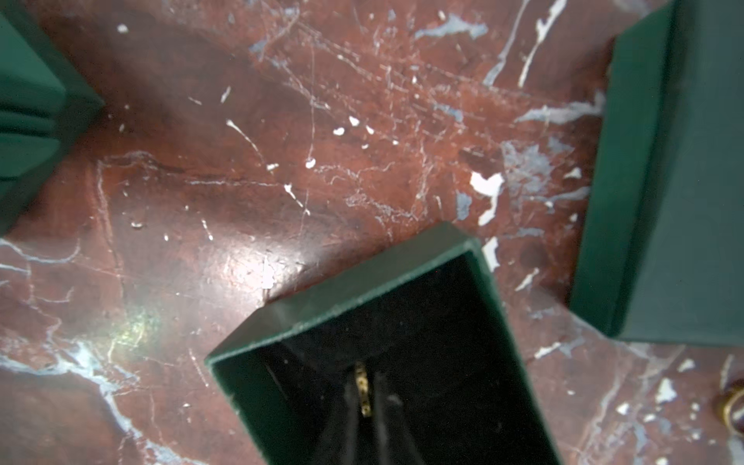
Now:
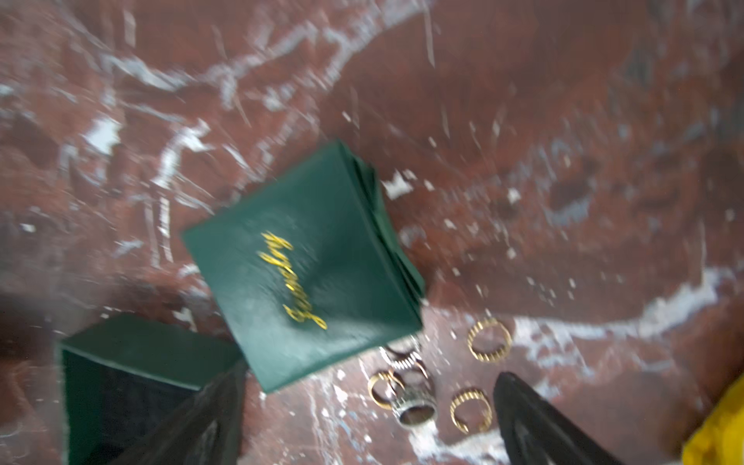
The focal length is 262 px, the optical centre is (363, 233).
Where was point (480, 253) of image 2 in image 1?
out of view
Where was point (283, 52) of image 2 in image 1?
out of view
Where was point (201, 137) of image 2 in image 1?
out of view
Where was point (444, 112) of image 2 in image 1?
out of view
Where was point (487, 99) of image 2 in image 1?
out of view
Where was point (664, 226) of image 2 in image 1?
out of view
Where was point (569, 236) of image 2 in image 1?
out of view
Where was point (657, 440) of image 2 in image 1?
out of view
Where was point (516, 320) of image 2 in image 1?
out of view
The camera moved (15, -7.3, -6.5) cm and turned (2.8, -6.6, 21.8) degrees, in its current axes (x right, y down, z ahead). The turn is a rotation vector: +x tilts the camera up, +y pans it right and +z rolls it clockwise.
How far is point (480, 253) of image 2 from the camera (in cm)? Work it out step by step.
Same point in image 1: out of view, so can't triangulate
Estimated depth ≈ 12.4 cm
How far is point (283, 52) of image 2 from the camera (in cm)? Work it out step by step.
Same point in image 1: out of view, so can't triangulate
Estimated depth ≈ 12.1 cm
